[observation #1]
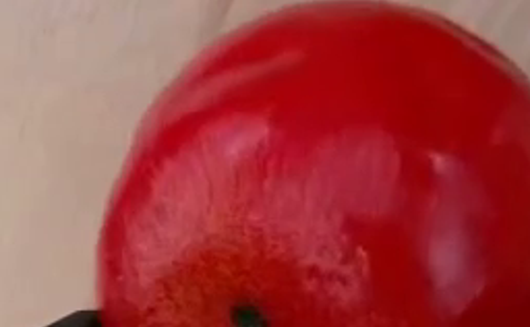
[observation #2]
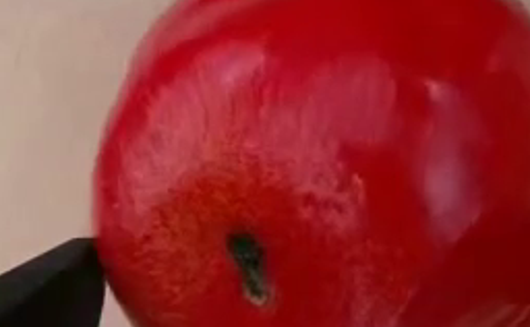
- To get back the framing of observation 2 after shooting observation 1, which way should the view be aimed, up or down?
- Down.
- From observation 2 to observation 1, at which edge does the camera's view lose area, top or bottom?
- Bottom.
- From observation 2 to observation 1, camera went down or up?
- Up.
